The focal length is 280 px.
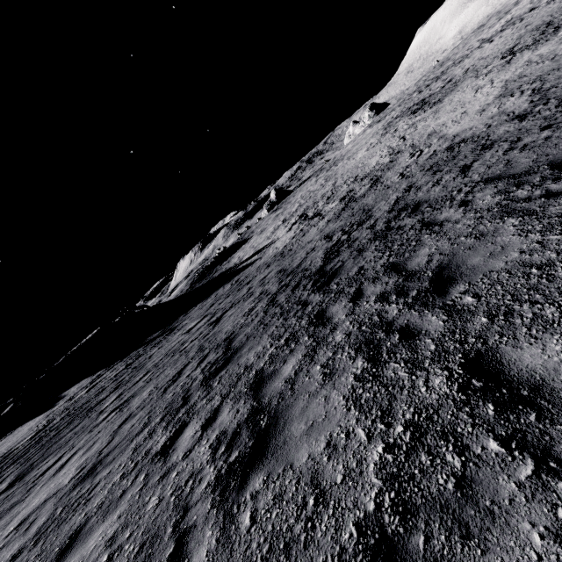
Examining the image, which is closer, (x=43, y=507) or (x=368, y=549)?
(x=368, y=549)

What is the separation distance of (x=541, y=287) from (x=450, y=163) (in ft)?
35.2

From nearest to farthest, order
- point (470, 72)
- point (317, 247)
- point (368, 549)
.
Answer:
1. point (368, 549)
2. point (317, 247)
3. point (470, 72)

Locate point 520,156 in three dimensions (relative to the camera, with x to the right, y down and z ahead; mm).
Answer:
(6753, -3506, 7930)

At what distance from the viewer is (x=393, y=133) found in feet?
112

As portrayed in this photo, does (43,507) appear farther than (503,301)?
Yes

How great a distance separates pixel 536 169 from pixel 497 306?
5.29 meters

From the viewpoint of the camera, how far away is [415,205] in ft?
33.3

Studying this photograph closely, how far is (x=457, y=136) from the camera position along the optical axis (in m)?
15.3

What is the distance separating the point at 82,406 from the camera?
598 inches

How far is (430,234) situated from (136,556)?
8.33 metres

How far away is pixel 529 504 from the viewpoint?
6.49 ft

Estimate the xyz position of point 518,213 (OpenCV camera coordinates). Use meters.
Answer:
(4.64, -1.31, 5.49)

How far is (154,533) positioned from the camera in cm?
390

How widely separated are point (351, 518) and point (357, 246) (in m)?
8.75

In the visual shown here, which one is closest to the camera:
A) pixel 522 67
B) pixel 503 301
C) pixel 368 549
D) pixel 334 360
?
pixel 368 549

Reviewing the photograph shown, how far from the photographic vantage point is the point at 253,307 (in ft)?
38.4

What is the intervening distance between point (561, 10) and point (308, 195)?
105 feet

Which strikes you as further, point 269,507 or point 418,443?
point 269,507

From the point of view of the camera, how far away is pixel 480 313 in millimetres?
3828

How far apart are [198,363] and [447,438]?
8.15 m

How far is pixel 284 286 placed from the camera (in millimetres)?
11633

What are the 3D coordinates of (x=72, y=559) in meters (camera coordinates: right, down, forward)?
(-3.32, 4.44, 4.47)
